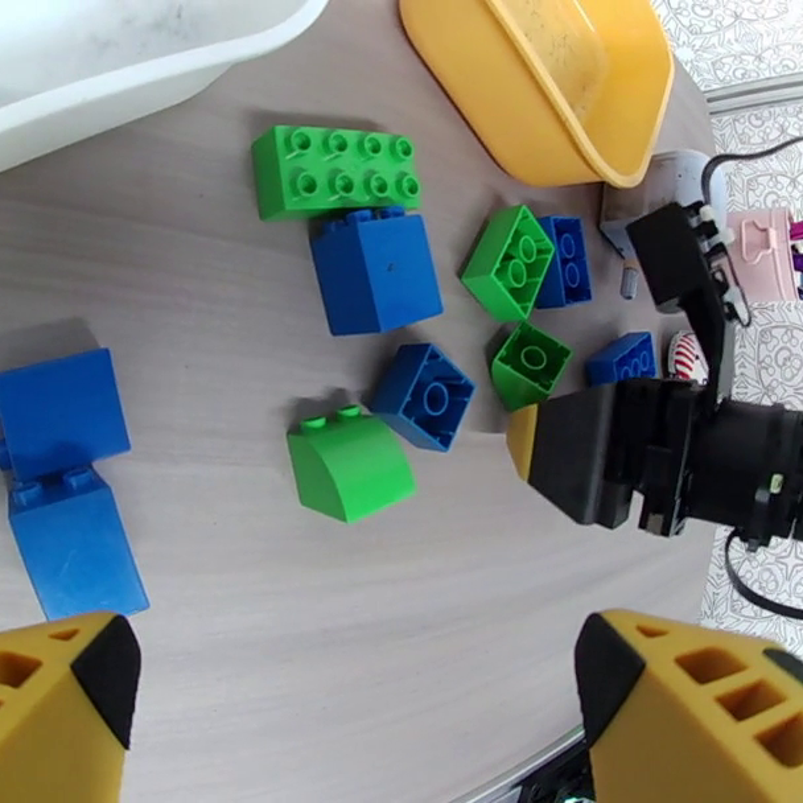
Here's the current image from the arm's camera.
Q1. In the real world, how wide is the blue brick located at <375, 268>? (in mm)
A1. 43 millimeters.

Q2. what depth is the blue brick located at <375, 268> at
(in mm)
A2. 190 millimeters.

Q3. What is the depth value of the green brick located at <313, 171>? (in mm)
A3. 189 millimeters.

